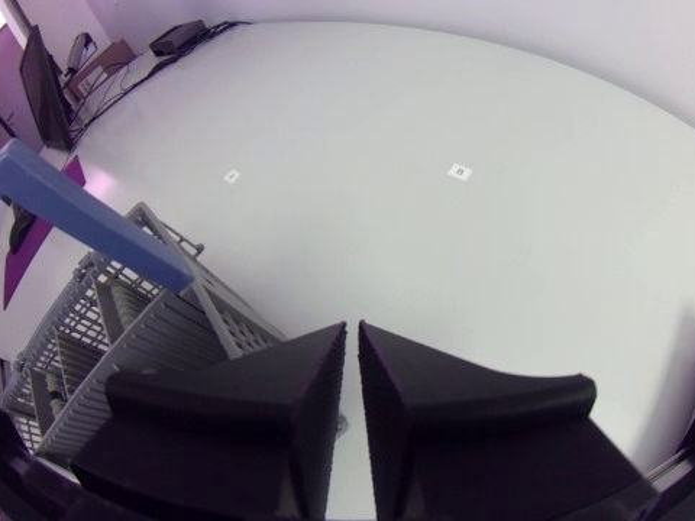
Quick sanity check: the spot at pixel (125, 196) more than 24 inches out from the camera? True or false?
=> False
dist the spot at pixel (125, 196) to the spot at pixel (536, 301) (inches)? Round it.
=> Best guess: 20 inches.
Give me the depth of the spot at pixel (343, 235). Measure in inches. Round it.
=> 10 inches from the camera.
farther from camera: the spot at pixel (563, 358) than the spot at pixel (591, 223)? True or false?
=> False
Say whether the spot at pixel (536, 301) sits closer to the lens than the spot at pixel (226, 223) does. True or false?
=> True
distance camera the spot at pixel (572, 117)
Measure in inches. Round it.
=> Somewhere near 10 inches.
